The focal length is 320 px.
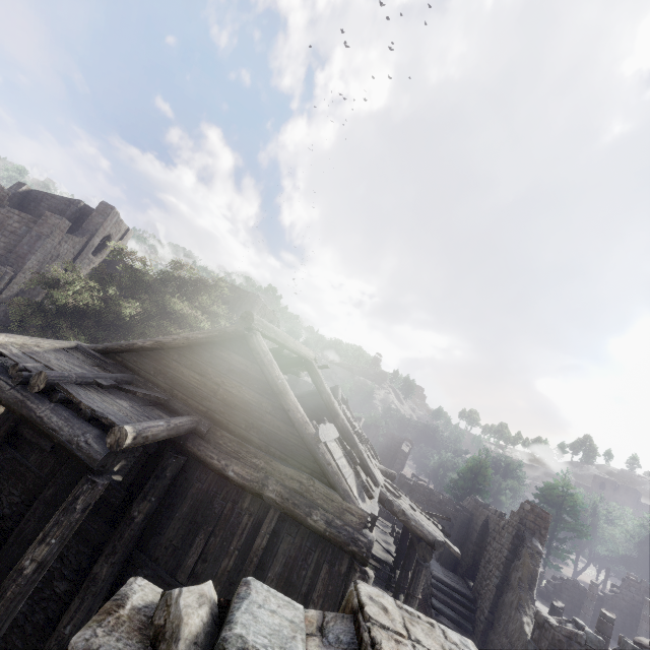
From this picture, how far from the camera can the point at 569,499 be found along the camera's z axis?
35.1 meters

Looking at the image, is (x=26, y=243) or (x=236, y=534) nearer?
(x=236, y=534)

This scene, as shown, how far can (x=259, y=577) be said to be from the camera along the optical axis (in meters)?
6.53

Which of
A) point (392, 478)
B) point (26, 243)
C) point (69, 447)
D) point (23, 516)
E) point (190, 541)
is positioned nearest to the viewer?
point (69, 447)

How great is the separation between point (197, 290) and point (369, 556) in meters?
21.8

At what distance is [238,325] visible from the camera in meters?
8.27

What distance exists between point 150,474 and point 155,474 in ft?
0.77

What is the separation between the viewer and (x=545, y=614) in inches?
462

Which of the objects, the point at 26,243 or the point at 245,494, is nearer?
the point at 245,494

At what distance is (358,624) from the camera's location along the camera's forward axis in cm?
268

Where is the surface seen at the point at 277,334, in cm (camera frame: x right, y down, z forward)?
(-137, 28, 946)

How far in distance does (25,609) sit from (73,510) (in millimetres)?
3842

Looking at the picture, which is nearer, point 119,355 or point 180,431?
point 180,431

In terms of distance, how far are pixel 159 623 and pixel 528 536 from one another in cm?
1959

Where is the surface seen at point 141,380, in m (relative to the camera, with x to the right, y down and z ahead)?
(-4.84, 1.46, 8.58)

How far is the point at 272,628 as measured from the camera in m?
2.43

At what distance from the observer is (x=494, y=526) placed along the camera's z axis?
64.7ft

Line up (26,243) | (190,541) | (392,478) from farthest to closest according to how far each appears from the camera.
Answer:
1. (26,243)
2. (392,478)
3. (190,541)

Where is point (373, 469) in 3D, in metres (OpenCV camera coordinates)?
(1.68, 5.03, 11.29)

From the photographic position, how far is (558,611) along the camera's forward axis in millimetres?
16234

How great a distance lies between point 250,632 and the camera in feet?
7.52

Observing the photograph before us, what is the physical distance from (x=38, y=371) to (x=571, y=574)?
75968mm

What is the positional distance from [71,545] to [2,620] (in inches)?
95.5
